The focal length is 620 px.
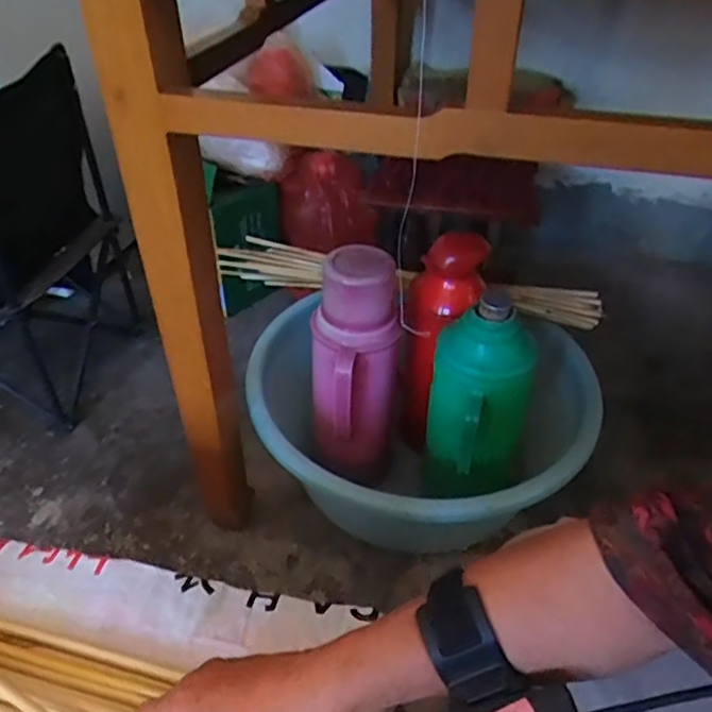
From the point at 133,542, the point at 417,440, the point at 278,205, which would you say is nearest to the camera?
the point at 133,542

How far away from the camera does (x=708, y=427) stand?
1090 millimetres

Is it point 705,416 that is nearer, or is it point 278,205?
point 705,416

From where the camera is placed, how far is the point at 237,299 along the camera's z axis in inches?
48.18

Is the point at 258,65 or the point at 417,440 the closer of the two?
the point at 417,440

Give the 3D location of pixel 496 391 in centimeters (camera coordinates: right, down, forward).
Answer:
(16.2, 4.1, 71.6)

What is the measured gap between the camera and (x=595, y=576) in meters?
0.322

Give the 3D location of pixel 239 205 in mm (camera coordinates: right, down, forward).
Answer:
(-215, -278, 1153)

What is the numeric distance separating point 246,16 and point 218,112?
0.294 m

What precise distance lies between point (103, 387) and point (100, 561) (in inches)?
25.78

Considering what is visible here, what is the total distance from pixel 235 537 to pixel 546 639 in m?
0.632

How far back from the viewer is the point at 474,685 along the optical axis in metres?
0.321

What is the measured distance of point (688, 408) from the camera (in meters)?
1.088

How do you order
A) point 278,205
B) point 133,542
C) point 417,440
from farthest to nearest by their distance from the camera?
point 278,205 > point 417,440 > point 133,542

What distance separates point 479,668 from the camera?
323 mm

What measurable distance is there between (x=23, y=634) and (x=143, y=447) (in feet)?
1.842

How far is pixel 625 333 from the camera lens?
1106mm

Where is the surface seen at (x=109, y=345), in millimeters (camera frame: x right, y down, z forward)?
(-464, -19, 1174)

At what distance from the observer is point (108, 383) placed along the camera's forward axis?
3.654ft

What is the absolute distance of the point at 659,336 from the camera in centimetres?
109.5

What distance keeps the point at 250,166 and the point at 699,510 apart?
40.74 inches

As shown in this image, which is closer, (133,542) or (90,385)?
(133,542)

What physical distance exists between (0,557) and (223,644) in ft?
0.684
